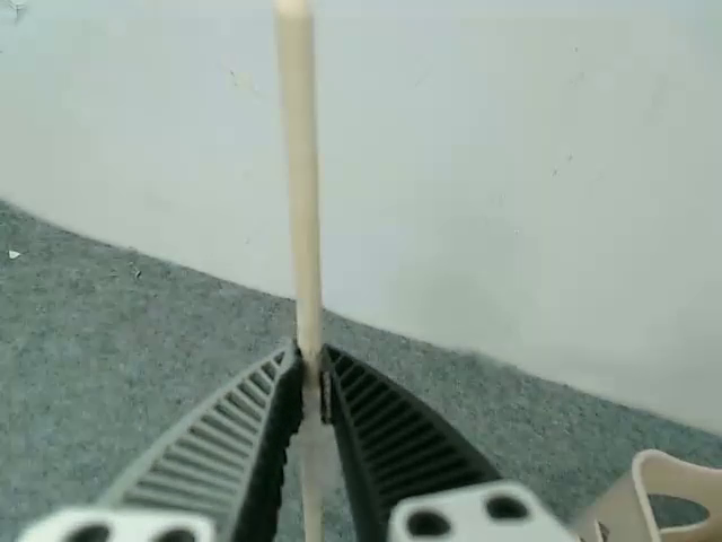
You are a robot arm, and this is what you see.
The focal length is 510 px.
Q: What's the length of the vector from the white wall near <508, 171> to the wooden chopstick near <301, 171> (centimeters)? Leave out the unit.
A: 29.9
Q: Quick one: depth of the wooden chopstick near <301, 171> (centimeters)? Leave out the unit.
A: 10.4
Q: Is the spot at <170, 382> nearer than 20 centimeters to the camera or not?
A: No.
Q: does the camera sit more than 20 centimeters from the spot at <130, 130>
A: Yes.
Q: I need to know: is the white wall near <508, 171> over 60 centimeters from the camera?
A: No.
